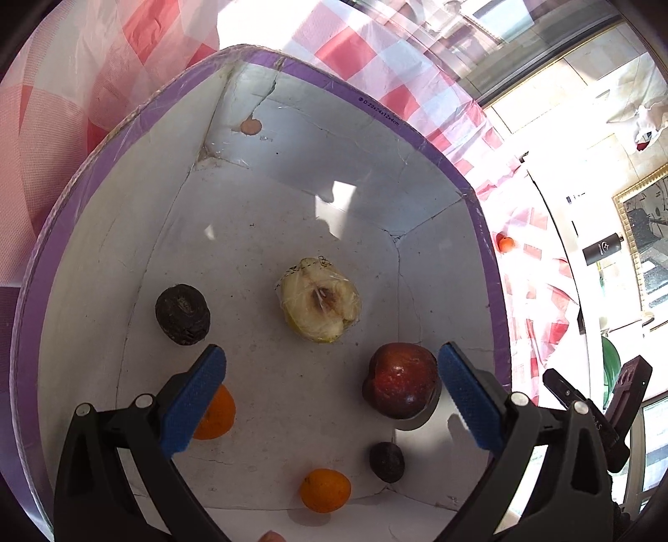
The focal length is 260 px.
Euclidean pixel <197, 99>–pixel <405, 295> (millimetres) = 257
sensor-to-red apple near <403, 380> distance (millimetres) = 178
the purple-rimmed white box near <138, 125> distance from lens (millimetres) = 68
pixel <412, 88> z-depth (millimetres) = 267
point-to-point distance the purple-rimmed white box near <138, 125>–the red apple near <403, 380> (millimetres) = 221
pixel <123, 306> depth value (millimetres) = 118
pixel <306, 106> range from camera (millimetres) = 169
